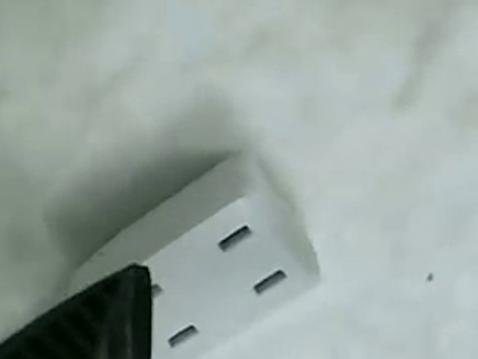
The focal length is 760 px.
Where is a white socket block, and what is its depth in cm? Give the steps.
Location: (216, 267)
Edges: (149, 211), (236, 332)
Apparent size = √((236 − 149)² + (332 − 211)²) = 149 px
Real size ≈ 3.2 cm
Depth = focal length × real size / apparent size = 760 × 3.2 / 149 = 16.3 cm
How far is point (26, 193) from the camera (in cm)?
16.8
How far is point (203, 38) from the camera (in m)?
0.155
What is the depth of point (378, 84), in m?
0.159
